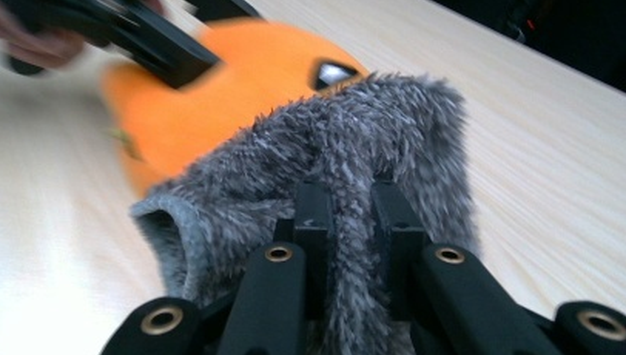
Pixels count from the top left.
(1) Which is at a greater distance from the camera, pixel (471, 263) or pixel (545, 218)?
Solution: pixel (545, 218)
(2) Estimate how far from the lens pixel (599, 93) is. (in inches) Number only.
Solution: 15.0
(3) Which is closer to the camera if you compare pixel (565, 8) and pixel (543, 235)?
Solution: pixel (543, 235)
(4) If I'm looking through this camera, how far away is pixel (339, 246)? (in inches) Number only.
Solution: 3.2
(5) Checking: how far is pixel (594, 167) from pixel (339, 246)? (in inches) Number only.
Solution: 11.9
(6) Distance from pixel (599, 93) to pixel (545, 218)? (in inches) Number only.
Solution: 10.3
